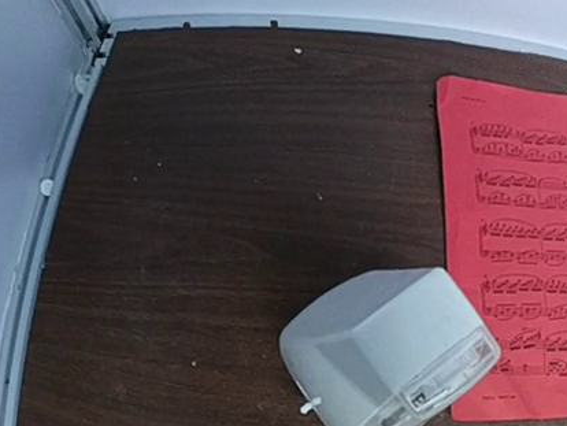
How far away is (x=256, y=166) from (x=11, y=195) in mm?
251

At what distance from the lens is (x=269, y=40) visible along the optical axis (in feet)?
1.451

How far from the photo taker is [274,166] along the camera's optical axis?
1.264ft

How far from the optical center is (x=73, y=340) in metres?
0.339

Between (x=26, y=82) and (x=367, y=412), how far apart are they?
0.439 metres

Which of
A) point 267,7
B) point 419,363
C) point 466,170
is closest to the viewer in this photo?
point 419,363

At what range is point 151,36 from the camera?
0.460 metres

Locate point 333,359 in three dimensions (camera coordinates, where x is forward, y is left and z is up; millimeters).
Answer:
(174, -20, -58)

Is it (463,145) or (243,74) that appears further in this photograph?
(243,74)

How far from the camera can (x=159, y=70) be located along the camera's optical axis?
0.439 metres

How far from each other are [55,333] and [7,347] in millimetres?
97

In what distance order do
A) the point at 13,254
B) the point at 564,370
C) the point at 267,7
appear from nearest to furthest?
the point at 564,370
the point at 13,254
the point at 267,7

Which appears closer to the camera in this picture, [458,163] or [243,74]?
[458,163]

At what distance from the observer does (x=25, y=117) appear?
41.8 centimetres

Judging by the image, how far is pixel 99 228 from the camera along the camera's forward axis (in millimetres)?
376

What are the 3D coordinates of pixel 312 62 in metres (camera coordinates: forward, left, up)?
(0.428, -0.028, 0.145)

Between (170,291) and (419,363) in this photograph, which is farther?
(170,291)

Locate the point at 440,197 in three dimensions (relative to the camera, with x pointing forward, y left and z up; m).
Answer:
(0.364, -0.129, 0.013)

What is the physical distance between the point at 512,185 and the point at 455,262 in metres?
0.092

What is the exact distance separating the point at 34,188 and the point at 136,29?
0.206 meters

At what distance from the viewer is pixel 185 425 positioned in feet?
1.014

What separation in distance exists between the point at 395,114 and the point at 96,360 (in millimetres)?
328

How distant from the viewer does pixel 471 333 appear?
13.3 cm
